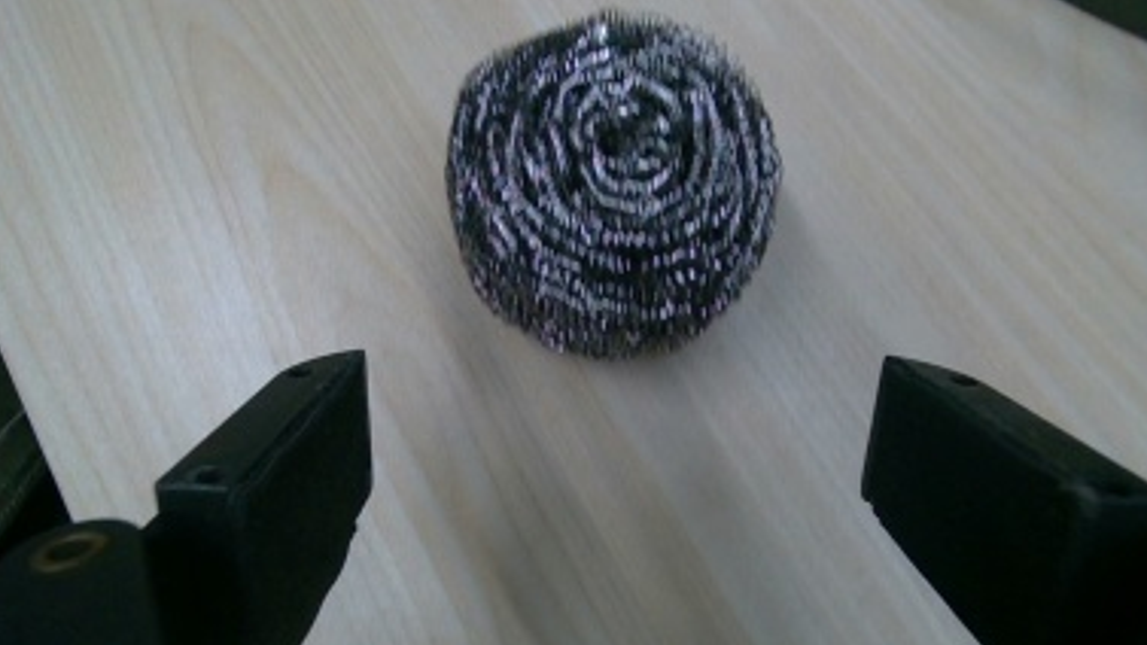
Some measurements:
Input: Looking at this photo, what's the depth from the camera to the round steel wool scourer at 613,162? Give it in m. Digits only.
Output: 0.109
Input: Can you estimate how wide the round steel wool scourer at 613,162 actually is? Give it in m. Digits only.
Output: 0.057
